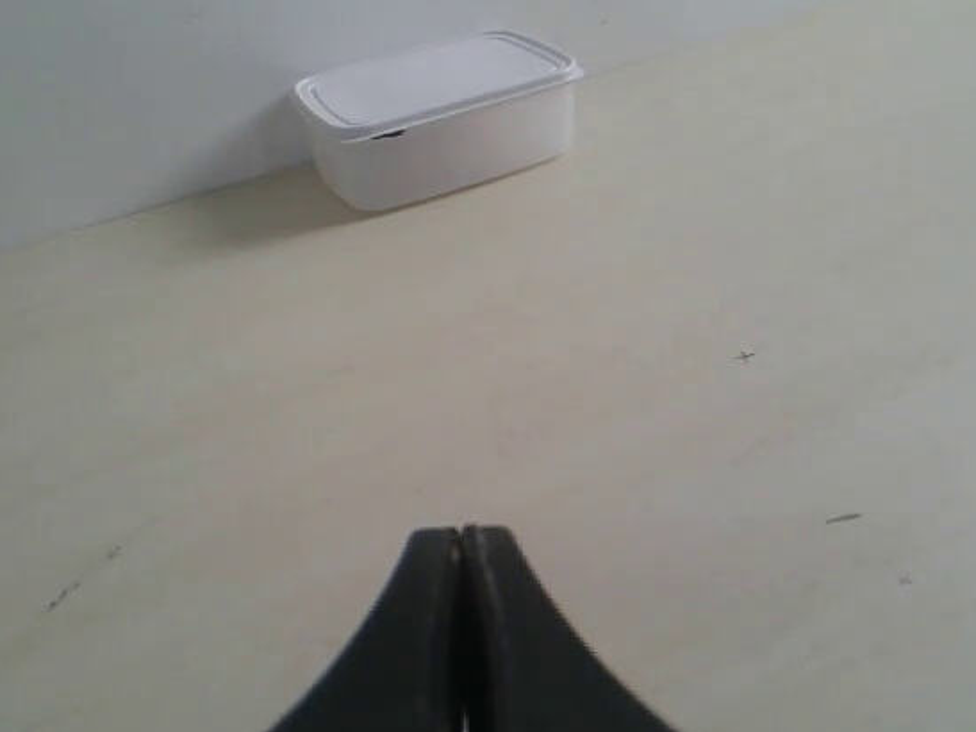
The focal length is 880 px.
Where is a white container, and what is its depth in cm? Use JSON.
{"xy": [439, 118], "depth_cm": 56.4}
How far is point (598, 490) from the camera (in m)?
0.364
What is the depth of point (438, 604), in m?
0.093
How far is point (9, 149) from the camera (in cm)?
58.7
